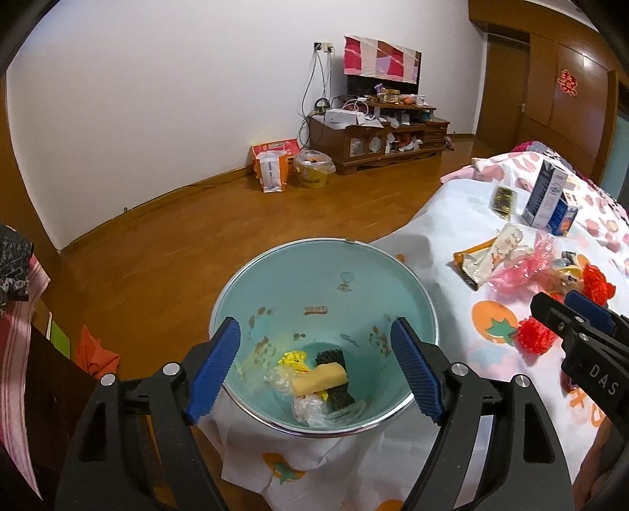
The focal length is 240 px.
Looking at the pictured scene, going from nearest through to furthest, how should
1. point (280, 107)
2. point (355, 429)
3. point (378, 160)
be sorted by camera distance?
point (355, 429), point (280, 107), point (378, 160)

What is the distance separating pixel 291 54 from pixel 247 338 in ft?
6.500

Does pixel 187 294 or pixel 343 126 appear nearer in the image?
pixel 187 294

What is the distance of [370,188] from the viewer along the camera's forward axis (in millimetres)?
1649

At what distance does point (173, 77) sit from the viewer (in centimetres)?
106.8

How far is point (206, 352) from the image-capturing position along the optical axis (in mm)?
81

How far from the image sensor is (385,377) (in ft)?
1.024

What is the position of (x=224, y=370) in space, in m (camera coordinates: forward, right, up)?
(0.089, -0.038, -0.047)

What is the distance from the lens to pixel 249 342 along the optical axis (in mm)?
289

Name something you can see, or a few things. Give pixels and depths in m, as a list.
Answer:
- TV cabinet [377, 133]: 1.696 m
- teal bin [322, 275]: 0.329 m
- yellow sponge [319, 378]: 0.319 m

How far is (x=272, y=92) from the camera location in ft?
4.980

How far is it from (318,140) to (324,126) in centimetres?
16.8

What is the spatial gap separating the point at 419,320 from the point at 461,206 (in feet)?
0.733

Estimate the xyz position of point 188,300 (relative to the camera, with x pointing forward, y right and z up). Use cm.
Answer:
(98.7, -57.2, -18.9)

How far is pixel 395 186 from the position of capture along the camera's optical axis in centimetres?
168.3

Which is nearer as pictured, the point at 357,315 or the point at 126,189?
the point at 357,315

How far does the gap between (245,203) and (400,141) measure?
1.465m

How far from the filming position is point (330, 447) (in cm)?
29.5
